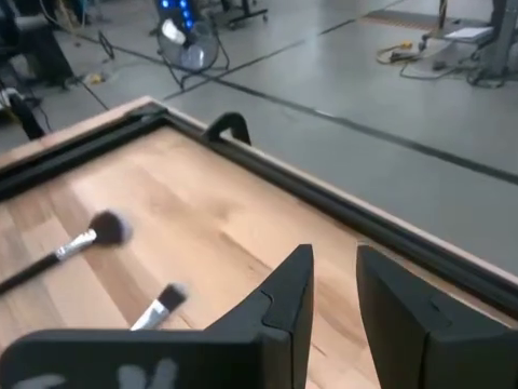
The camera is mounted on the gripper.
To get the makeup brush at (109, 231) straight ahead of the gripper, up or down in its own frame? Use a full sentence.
In the end effector's frame, pointing straight at the makeup brush at (109, 231) requires the gripper to move down.
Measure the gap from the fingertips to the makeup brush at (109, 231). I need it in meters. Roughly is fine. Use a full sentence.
From the end effector fingertips to the makeup brush at (109, 231) it is 0.40 m.
